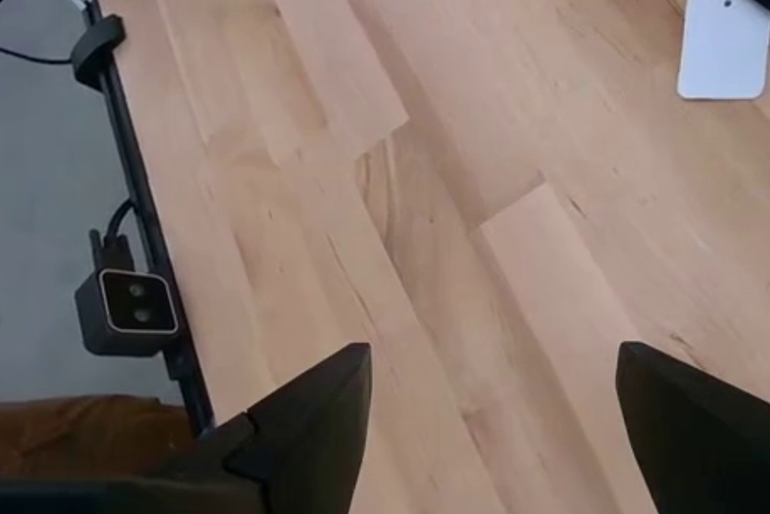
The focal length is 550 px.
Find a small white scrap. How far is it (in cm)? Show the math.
Position in the image: (725, 41)
Edges: (683, 39), (768, 47)
Size in the image = √((768 - 683)² + (47 - 39)²) = 85 px
Physical size ≈ 3.6 cm
Depth = focal length × physical size / size in the image = 550 × 3.6 / 85 = 23.3 cm
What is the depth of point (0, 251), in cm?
212.9
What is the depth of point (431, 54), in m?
0.312
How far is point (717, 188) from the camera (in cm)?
23.7
